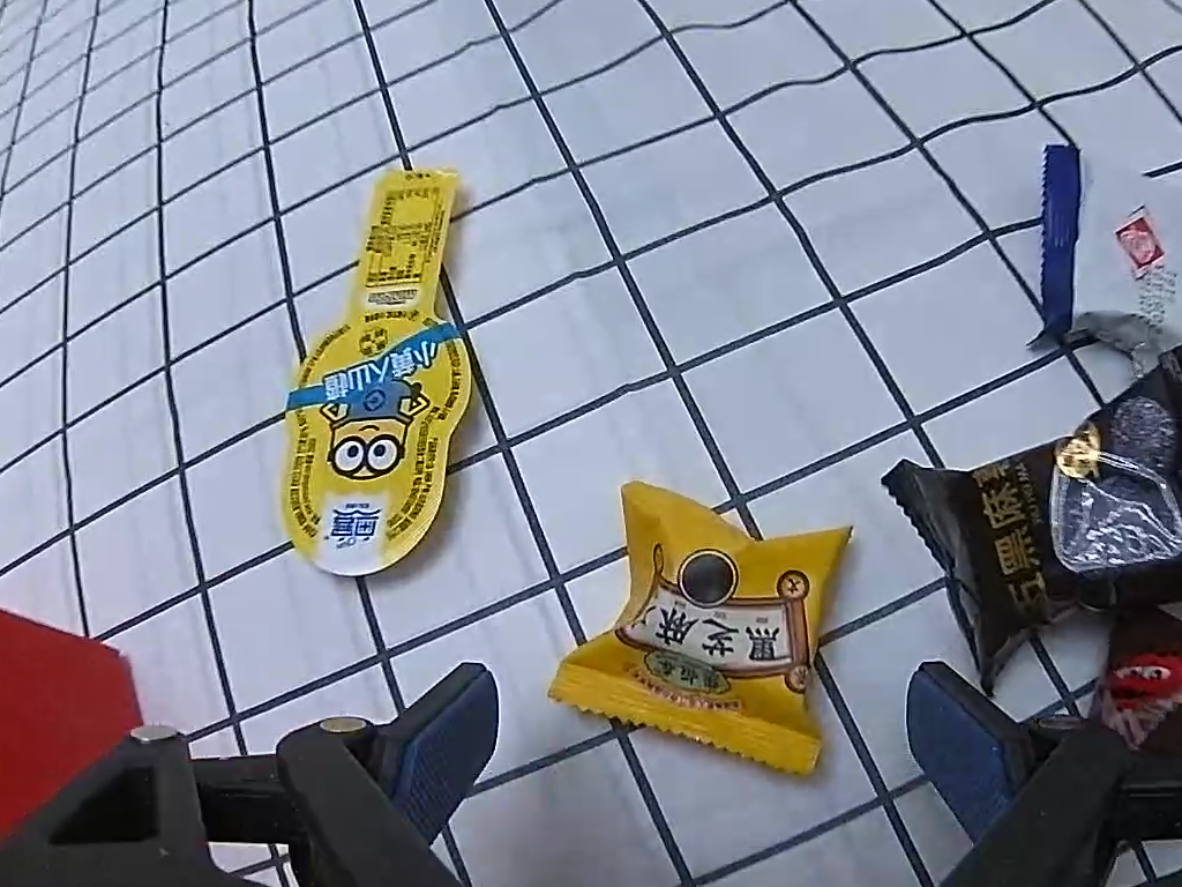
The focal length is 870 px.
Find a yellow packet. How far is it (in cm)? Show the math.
Location: (710, 648)
Edge pixels: (680, 733), (742, 531)
Size in pixels = √((742 − 680)² + (733 − 531)²) = 211 px
Real size ≈ 4.3 cm
Distance from the camera = focal length × real size ÷ size in pixels = 870 × 4.3 ÷ 211 = 17.7 cm
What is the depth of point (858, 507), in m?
0.20
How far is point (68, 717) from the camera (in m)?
0.16
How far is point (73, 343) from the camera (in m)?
0.24
